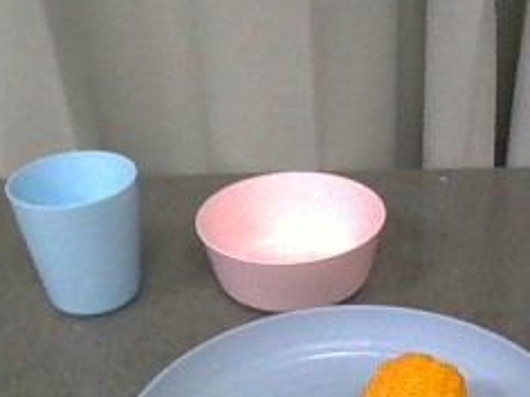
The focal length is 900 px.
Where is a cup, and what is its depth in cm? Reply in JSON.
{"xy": [64, 238], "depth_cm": 50.8}
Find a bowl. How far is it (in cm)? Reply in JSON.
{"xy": [288, 236], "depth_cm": 60.0}
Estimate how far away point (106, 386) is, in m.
0.49
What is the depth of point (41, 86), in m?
0.67
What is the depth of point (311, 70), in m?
0.66
